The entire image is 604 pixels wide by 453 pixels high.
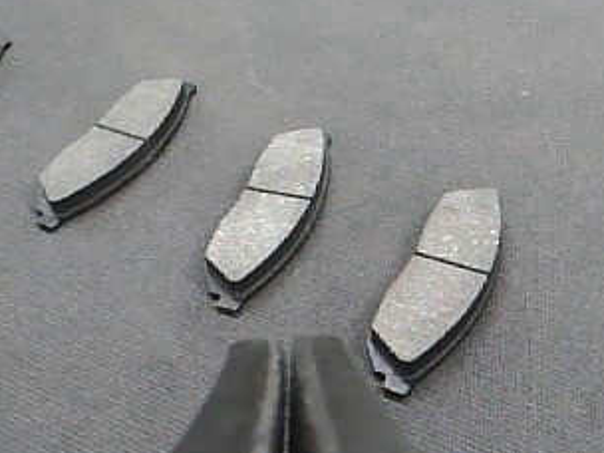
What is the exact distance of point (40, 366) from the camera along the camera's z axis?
15.94 inches

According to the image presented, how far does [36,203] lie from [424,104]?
0.198m

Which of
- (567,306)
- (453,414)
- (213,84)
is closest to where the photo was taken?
(453,414)

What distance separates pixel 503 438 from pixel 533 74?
218 mm

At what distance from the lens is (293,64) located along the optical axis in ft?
1.747

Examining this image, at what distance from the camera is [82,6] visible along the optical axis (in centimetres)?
59.1

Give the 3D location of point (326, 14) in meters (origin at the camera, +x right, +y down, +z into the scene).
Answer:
(0.015, -0.123, 0.564)

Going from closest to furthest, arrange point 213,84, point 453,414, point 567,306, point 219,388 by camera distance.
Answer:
point 219,388
point 453,414
point 567,306
point 213,84

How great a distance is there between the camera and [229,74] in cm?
53.1

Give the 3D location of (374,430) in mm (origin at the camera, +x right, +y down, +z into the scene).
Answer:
(7, 20, 97)

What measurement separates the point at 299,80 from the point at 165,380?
0.196 m

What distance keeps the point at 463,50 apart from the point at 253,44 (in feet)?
0.382

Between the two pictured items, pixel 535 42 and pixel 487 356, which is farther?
pixel 535 42

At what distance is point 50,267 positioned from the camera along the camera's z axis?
1.449ft

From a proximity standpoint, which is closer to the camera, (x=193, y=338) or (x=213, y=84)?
(x=193, y=338)

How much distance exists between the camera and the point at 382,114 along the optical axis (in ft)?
1.631

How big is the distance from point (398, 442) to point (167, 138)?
16.23 inches

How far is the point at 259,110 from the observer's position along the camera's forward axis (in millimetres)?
508

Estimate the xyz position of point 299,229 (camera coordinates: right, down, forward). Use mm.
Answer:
(-1, 1, 434)

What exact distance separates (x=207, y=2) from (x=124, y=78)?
82 mm

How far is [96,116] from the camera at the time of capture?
0.515m

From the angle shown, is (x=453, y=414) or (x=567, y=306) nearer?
(x=453, y=414)

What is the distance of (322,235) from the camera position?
0.442 metres
